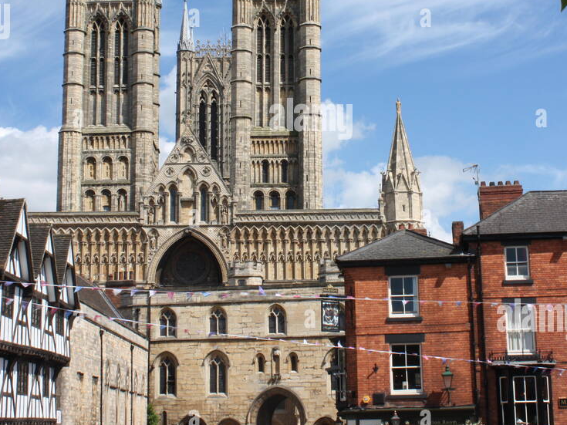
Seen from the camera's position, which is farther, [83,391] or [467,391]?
[83,391]

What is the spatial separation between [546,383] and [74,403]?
16.0 m

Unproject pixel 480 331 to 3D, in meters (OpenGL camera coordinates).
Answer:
(5.95, -3.57, -29.81)

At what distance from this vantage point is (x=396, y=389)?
3071 cm

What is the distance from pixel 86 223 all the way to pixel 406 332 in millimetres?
51515

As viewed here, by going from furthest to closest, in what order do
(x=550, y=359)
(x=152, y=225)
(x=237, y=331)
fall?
1. (x=152, y=225)
2. (x=237, y=331)
3. (x=550, y=359)

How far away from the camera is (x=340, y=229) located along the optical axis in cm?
7849

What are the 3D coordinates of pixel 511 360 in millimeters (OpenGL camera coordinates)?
(6663, -4330, -29003)

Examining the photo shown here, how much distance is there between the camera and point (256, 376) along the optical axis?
181 feet

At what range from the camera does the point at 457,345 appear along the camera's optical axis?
98.7ft

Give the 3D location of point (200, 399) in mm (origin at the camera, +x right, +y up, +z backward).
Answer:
(-4570, -10287, -55122)

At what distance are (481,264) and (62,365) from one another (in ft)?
45.4

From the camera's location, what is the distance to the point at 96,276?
77.4 m

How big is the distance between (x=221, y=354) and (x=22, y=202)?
96.2ft

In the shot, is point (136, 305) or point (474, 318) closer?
point (474, 318)

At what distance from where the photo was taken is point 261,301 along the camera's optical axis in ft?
181

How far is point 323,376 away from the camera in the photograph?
54.9 meters

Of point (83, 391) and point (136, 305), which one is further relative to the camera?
point (136, 305)

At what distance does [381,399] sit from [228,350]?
25824 mm

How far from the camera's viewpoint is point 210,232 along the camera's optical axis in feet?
254

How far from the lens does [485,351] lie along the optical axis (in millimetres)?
29557

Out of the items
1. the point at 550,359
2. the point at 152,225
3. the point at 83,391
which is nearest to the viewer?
the point at 550,359

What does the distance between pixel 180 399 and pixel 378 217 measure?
28.4 metres
